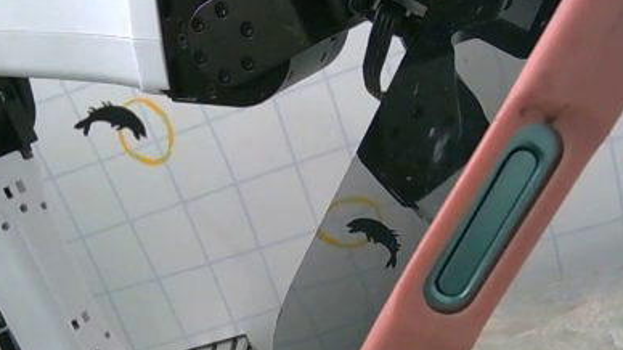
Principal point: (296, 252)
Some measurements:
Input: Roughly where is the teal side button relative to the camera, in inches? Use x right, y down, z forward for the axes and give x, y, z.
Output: (0.8, -0.1, 2.6)
